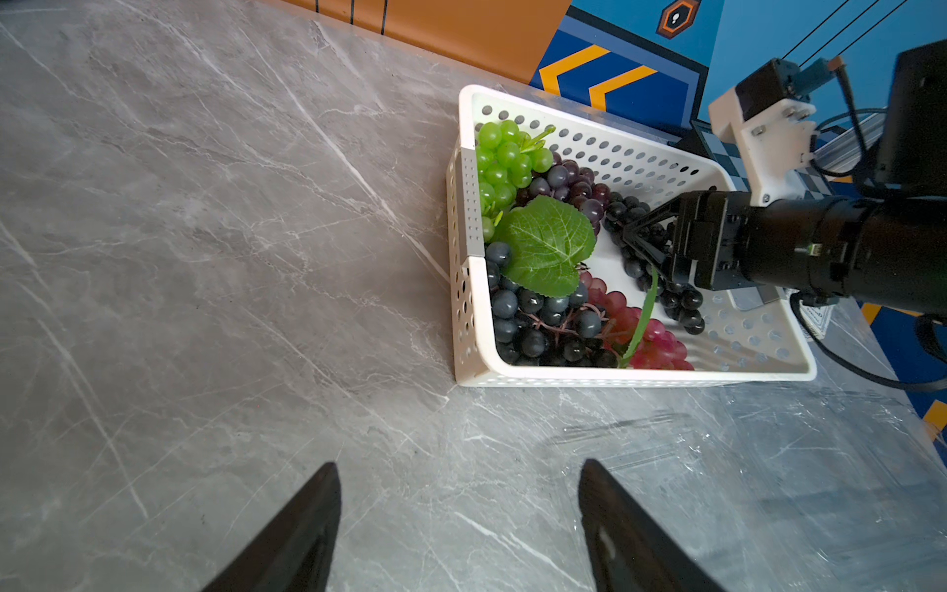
1. Looking from the white basket @ (751, 344) in the image, is the green leaf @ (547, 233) up or down?
up
2. Quick check: is the green leaf narrow enough for fingers that open to 200 millimeters? Yes or no?
Yes.
3. With the white basket @ (751, 344) as the goal, is the required motion of the green leaf to the left or to the right in the image?
right
